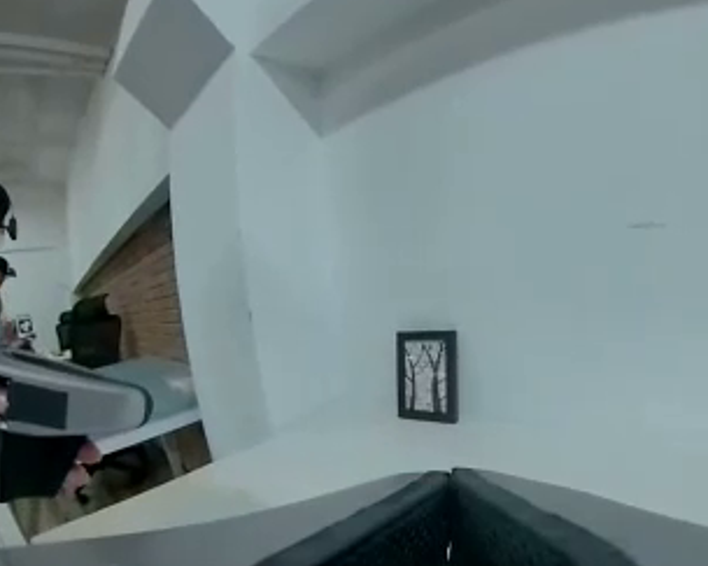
- Find the real distance, not the image one, between the spot at pixel (445, 182) and the spot at pixel (373, 273).
(a) 12.4 centimeters (b) 39.0 centimeters (c) 7.0 centimeters (d) 22.0 centimeters
- d
- Compare the depth of the spot at pixel (448, 436) and the spot at pixel (227, 3). Which is farther?
(a) the spot at pixel (227, 3) (b) the spot at pixel (448, 436)
- a
- Now find how far the spot at pixel (448, 436) is from the spot at pixel (289, 457).
(a) 24.4 centimeters (b) 14.3 centimeters (c) 41.8 centimeters (d) 71.6 centimeters
- a
- What's the camera's distance to the spot at pixel (289, 457)?
(a) 52.2 centimeters (b) 159.5 centimeters (c) 278.7 centimeters (d) 91.3 centimeters
- a
- What's the distance to the spot at pixel (445, 182) from the camera position?
(a) 318.3 centimeters (b) 98.1 centimeters (c) 54.5 centimeters (d) 176.7 centimeters
- c
